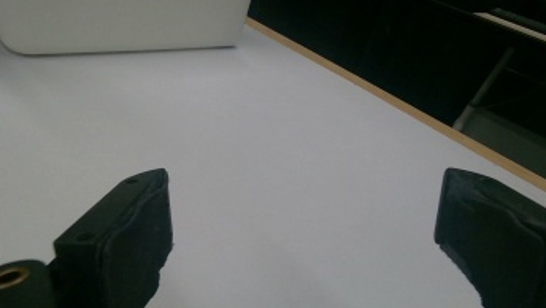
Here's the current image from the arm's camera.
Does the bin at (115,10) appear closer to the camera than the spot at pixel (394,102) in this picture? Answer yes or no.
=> yes
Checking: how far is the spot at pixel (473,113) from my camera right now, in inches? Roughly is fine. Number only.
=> 64
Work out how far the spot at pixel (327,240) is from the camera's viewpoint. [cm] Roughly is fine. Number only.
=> 22
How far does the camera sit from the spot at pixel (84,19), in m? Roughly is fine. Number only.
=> 0.32
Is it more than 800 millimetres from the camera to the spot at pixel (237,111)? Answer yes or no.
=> no
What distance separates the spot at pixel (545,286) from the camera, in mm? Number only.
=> 64
